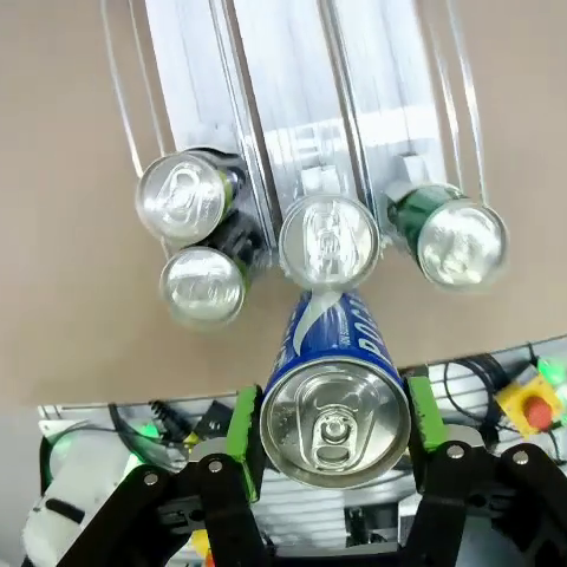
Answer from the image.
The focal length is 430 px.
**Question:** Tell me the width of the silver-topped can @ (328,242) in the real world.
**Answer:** 50 mm.

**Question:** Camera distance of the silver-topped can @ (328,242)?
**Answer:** 213 mm.

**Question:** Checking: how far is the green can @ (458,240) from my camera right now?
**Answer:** 217 mm.

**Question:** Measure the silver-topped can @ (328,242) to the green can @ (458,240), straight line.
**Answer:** 70 mm.

